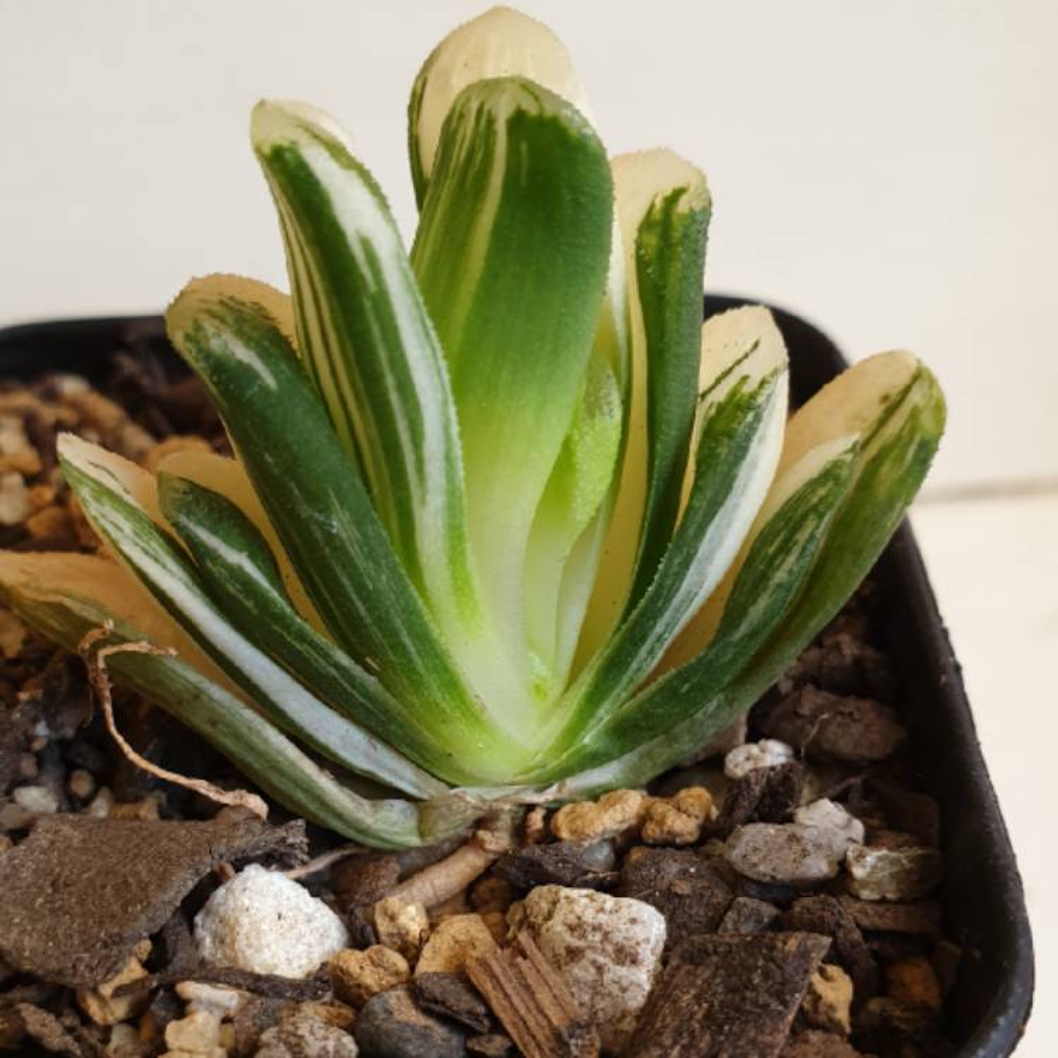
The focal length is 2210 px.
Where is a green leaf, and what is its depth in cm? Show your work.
Pixel: (514, 305)
Opposite edges: (514, 706), (519, 79)
Size in the image = sqrt((519 - 514)^2 + (706 - 79)^2) = 627 px
Real size ≈ 3.8 cm
Depth = focal length * real size / size in the image = 2210 * 3.8 / 627 = 13.4 cm
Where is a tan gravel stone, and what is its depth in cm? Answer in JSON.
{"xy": [601, 816], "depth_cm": 14.8}
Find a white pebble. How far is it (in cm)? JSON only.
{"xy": [267, 926], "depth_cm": 14.0}
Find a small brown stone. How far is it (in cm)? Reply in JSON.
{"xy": [835, 727], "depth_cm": 15.6}
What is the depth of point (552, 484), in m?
0.14
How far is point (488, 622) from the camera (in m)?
0.14
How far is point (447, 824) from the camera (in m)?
0.15
